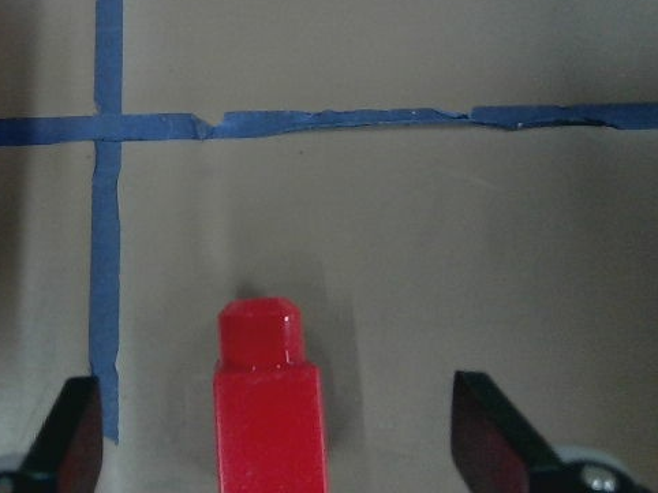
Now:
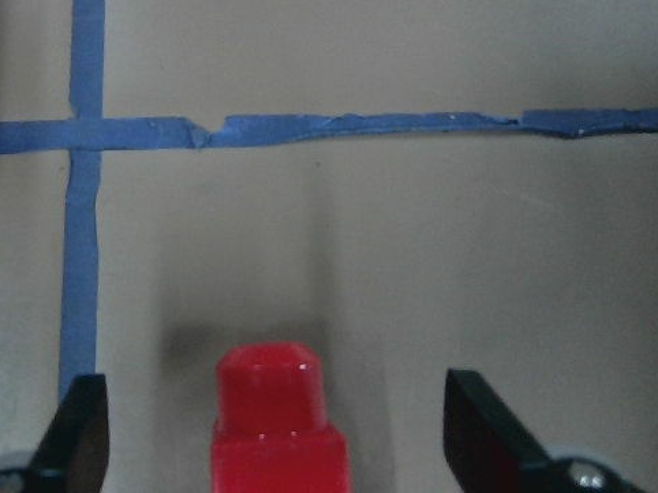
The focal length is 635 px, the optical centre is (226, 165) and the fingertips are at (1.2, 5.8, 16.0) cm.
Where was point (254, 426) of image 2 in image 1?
[247, 361]
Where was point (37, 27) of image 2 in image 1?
[66, 36]
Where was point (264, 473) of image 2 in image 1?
[254, 396]
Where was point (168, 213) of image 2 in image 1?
[177, 194]
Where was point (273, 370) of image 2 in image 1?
[263, 318]
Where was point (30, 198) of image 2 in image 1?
[63, 182]
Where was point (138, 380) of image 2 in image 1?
[154, 329]
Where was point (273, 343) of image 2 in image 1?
[264, 298]
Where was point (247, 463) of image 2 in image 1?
[241, 389]
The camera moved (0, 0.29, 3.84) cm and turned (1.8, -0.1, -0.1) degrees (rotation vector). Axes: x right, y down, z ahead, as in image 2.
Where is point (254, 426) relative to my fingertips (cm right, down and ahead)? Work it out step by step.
Match in image 1: (247, 361)
Lens distortion: small
Corrected for the turn = (247, 361) rotated by (-1.8, 0.1, 0.1) degrees = (248, 383)
Disparity in y = 383 - 426 = -43 px
Pixels from centre = 383 - 165 = 218 px
Depth = (focal length × move down - pixels from centre × move ahead) / disparity = (635 × 0.29 - 218 × 3.84) / (-43) = (184.15 - 837.12) / (-43) = -652.97 / (-43) = 15.2 cm
Right of the camera = (x - centre x) × depth / focal length = (254 - 226) × 15.2 / 635 = 0.7 cm
Down from the camera = (y - centre y) × depth / focal length = (426 - 165) × 15.2 / 635 = 6.2 cm
Offset = (right, down, depth) - fingertips = (0.7, 6.2, 15.2) - (1.2, 5.8, 16.0) = (-0.5, 0.4, -0.8) cm
If I closed now, would that point be between the fingertips? yes
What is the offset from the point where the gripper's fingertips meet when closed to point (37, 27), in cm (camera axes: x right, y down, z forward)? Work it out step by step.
Match in image 1: (66, 36)
Lens distortion: small
Corrected for the turn = (66, 36) rotated by (-1.8, 0.1, 0.1) degrees = (68, 56)
Disparity in x = 68 - 37 = 31 px
Pixels from centre = 68 - 226 = -158 px
Depth = (focal length × move right - pixels from centre × move ahead) / disparity = (635 × 0 - (-158) × 3.84) / 31 = (0 - (-606.72)) / 31 = 606.72 / 31 = 19.6 cm
Right of the camera = (x - centre x) × depth / focal length = (37 - 226) × 19.6 / 635 = -5.8 cm
Down from the camera = (y - centre y) × depth / focal length = (27 - 165) × 19.6 / 635 = -4.3 cm
Offset = (right, down, depth) - fingertips = (-5.8, -4.3, 19.6) - (1.2, 5.8, 16.0) = (-7.0, -10.1, 3.6) cm
If I closed now, would that point be between the fingertips? no
